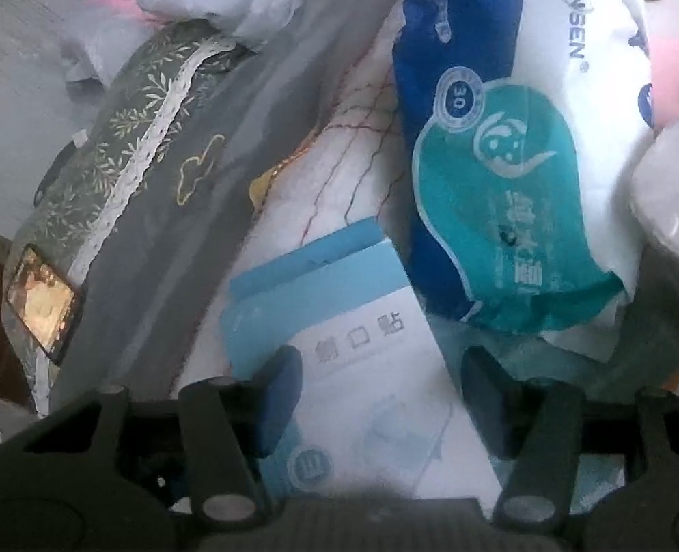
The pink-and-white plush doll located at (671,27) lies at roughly 0.136 meters from the camera.
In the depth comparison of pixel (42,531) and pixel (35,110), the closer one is pixel (42,531).
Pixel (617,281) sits 0.139 meters from the camera.
